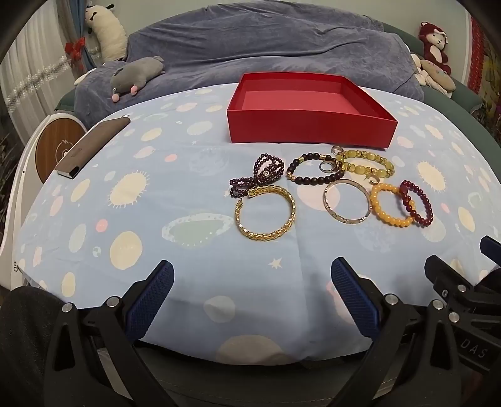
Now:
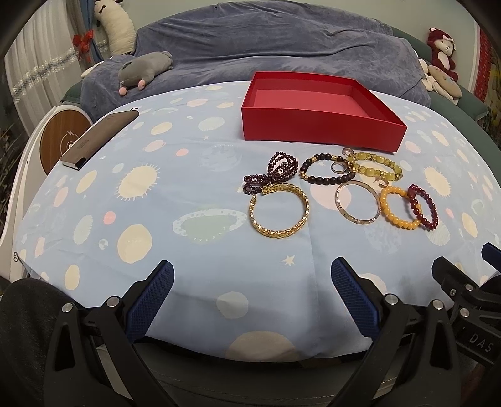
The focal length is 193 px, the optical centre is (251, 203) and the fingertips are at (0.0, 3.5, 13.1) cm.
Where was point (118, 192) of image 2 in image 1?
[110, 200]
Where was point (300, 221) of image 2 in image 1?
[286, 223]
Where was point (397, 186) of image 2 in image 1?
[388, 183]
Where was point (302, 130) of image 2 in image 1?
[290, 130]
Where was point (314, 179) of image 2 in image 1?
[301, 180]
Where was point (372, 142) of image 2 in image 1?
[362, 139]
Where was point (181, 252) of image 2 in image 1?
[172, 256]
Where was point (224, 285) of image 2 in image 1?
[213, 288]
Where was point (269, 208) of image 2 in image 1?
[255, 211]
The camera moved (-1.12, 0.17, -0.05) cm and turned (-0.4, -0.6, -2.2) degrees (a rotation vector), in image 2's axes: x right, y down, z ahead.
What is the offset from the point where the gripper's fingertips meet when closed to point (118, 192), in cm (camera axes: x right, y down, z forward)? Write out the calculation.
In image 1: (110, 200)
Lens distortion: too large to triangulate
Depth by eye ≈ 22.0 cm
Right of the camera ≈ -18.2 cm
Down from the camera ≈ -1.5 cm
Offset = (right, down, depth) − fingertips = (-18.2, -1.5, 22.0) − (0.0, 3.5, 13.1) = (-18.2, -5.0, 8.9) cm
Between the fingers? no
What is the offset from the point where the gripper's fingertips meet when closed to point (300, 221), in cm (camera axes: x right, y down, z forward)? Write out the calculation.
In image 1: (286, 223)
Lens distortion: small
Corrected for the turn = (286, 223) rotated by (0.4, 0.6, 2.2) degrees = (287, 223)
Parallax in x = 287 − 300 = -13 px
Pixels from centre = 287 − 251 = 36 px
Depth = (focal length × move right − pixels from centre × move ahead) / parallax = (193 × (-1.12) − 36 × (-0.05)) / (-13) = (-216.16 − (-1.8)) / (-13) = -214.36 / (-13) = 16.5 cm
Right of the camera = (x − centre x) × depth / focal length = (300 − 251) × 16.5 / 193 = 4.2 cm
Down from the camera = (y − centre y) × depth / focal length = (221 − 203) × 16.5 / 193 = 1.5 cm
Offset = (right, down, depth) − fingertips = (4.2, 1.5, 16.5) − (0.0, 3.5, 13.1) = (4.2, -2.0, 3.4) cm
Between the fingers? no
